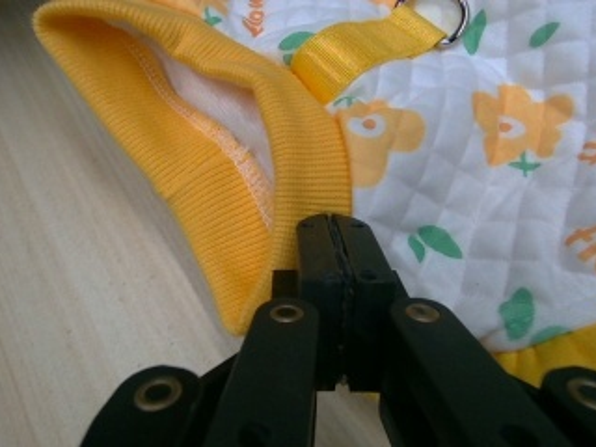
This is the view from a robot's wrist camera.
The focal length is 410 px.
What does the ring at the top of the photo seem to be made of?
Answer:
Shiny metal
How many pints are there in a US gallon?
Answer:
Eight pints
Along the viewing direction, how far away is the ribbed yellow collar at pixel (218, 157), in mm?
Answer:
104 mm.
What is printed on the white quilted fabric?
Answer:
It has orange flowers, green leaves and some orange lettering printed on it.
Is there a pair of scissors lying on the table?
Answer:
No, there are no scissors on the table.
